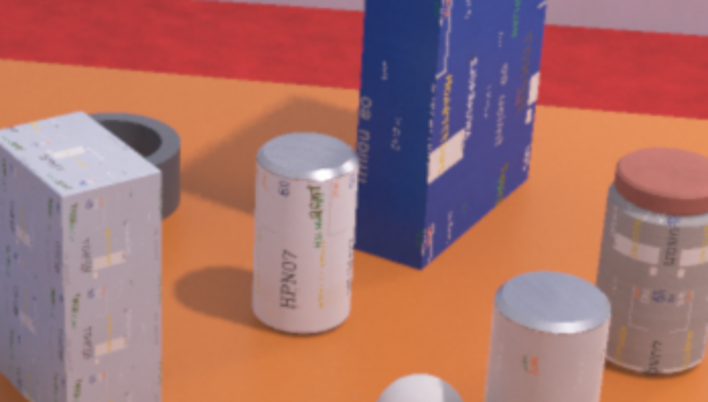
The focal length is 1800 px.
At what distance from the camera does the can at <542, 386> appear (m)? Reply in plain English.
The camera sees the can at <542, 386> at a depth of 1.006 m.
What is the depth value of the box at <455, 11> (m)? Reply in plain English.
The distance between the lens and the box at <455, 11> is 1.214 m.
Estimate the real-world distance between pixel <640, 210> and the box at <455, 11>. [m] Reply in plain English.
A string stretched from pixel <640, 210> to the box at <455, 11> would measure 0.194 m.
Need depth of pixel <631, 327> from the camera. [m] Reply in plain English.
The photo places pixel <631, 327> at a depth of 1.159 m.
Out of pixel <92, 323> and pixel <475, 321>, which is closer in? Reply in plain English.
The nearer to the camera, of pixel <92, 323> and pixel <475, 321>, is pixel <92, 323>.
What is the Euclidean distance between pixel <92, 323> and the can at <542, 386> (m)? Reply in plain English.
As the crow flies, pixel <92, 323> to the can at <542, 386> is 0.264 m.
If you measured straight from pixel <540, 329> to pixel <477, 84> with a ruler, what would you get (m)? Reply in plain English.
Between pixel <540, 329> and pixel <477, 84>, the distance is 0.331 m.
Where along the depth axis is pixel <477, 84>, counting from the camera (m)? Reply in plain English.
Pixel <477, 84> sits 1.283 m from the camera.
